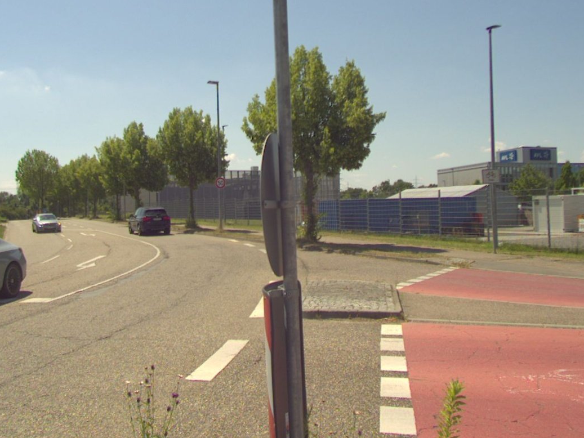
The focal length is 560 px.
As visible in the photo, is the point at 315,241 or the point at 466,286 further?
the point at 315,241

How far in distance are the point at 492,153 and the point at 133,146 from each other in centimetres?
3508

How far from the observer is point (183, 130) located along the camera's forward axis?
114 ft

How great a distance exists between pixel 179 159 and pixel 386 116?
52.9 feet

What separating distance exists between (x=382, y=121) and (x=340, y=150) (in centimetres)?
269

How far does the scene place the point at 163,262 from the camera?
1766cm

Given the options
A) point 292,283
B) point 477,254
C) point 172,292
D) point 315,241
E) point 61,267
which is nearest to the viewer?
point 172,292

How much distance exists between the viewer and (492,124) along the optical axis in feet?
66.9

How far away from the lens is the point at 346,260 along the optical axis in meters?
17.2

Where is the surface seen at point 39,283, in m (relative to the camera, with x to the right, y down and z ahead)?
(-6.23, 1.56, 13.21)

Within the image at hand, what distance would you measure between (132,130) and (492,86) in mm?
35687

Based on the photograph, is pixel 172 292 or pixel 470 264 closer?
pixel 172 292

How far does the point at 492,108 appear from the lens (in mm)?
20436

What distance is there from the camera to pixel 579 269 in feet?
49.0

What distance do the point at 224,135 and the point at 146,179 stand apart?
20.3 metres

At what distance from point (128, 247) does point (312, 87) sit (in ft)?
37.1

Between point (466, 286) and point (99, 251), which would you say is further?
point (99, 251)

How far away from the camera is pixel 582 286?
11954mm

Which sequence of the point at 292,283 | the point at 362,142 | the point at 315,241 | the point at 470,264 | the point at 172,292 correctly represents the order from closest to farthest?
the point at 172,292, the point at 292,283, the point at 470,264, the point at 362,142, the point at 315,241

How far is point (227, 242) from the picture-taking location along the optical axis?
26794 mm

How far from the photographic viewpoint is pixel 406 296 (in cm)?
963

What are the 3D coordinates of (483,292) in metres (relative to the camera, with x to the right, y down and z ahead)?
(3.30, 1.24, 10.48)

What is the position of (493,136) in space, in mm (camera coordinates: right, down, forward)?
(6822, -2789, 20407)
